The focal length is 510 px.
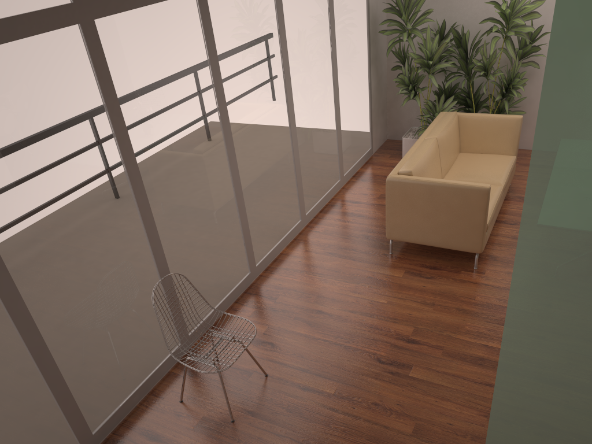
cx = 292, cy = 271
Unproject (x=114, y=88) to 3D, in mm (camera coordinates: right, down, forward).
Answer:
(-1027, -1055, 2944)

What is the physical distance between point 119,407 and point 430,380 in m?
2.14

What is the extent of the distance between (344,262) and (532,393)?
104 inches

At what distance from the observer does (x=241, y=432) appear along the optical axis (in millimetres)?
3341

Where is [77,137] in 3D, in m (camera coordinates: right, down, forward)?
(-1.18, -0.74, 2.80)

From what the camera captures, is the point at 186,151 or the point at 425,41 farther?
the point at 425,41

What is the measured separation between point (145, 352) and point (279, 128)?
91.8 inches

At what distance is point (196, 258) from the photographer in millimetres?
3922

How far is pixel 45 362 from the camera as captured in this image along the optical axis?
9.44 feet

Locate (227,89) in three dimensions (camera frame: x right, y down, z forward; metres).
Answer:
(-0.49, -1.38, 3.88)

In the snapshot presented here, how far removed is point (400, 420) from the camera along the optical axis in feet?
10.8

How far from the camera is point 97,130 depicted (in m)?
2.91

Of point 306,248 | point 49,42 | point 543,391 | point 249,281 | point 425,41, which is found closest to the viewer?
point 543,391

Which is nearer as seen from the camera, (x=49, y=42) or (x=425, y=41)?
(x=49, y=42)

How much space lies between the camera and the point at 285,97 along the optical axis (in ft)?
15.2

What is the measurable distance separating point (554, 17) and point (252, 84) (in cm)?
293

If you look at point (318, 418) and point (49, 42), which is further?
point (318, 418)

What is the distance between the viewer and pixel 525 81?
18.4ft

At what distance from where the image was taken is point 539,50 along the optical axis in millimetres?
5463

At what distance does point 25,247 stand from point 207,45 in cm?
190

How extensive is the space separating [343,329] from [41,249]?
2271mm

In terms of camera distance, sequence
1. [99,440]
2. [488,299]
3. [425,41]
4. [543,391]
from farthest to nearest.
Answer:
1. [425,41]
2. [488,299]
3. [99,440]
4. [543,391]

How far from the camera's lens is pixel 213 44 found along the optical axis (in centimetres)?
363
